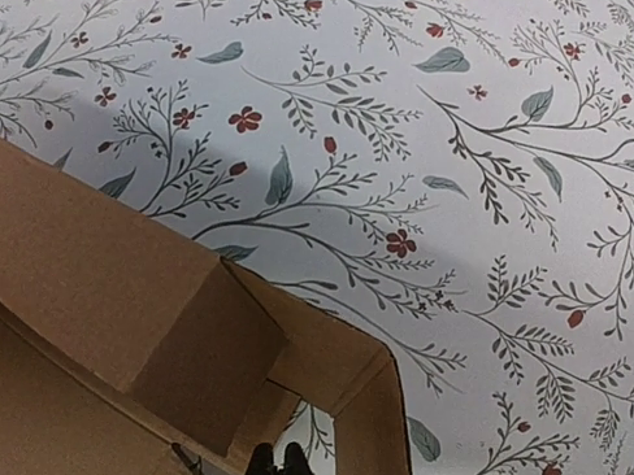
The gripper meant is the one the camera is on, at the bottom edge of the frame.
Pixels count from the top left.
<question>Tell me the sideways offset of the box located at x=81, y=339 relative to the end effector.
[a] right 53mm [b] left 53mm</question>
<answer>b</answer>
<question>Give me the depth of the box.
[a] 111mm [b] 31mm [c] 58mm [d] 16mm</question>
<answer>a</answer>
